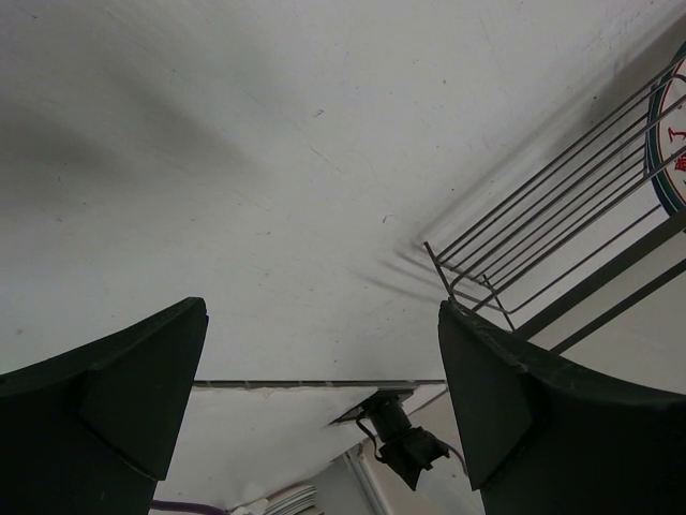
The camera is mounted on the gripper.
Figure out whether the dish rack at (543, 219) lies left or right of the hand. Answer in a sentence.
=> To line up with the dish rack at (543, 219), the gripper must shift right.
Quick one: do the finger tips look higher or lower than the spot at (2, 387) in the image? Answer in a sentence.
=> In the image, the finger tips appear higher than the spot at (2, 387).
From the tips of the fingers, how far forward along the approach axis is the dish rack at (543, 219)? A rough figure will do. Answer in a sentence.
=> The forward offset of the dish rack at (543, 219) from the gripper's fingertips along the gripper's axis is 24 centimeters.
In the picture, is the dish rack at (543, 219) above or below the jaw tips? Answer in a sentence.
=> In the picture, the dish rack at (543, 219) is above the jaw tips.
